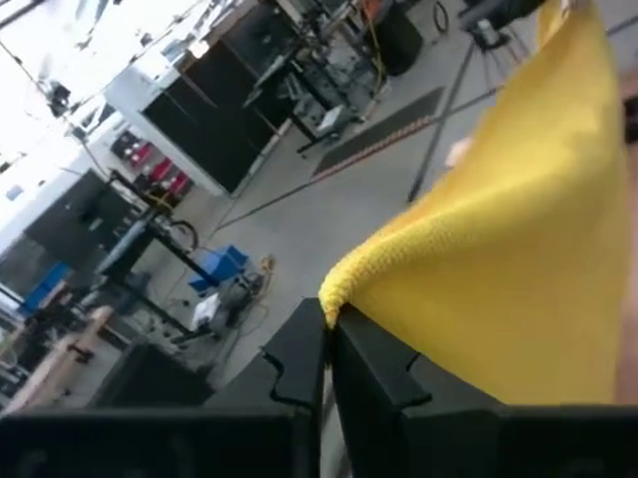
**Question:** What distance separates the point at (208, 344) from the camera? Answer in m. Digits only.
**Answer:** 3.37

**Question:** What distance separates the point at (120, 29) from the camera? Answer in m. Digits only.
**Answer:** 5.10

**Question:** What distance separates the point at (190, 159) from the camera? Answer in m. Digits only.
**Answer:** 5.46

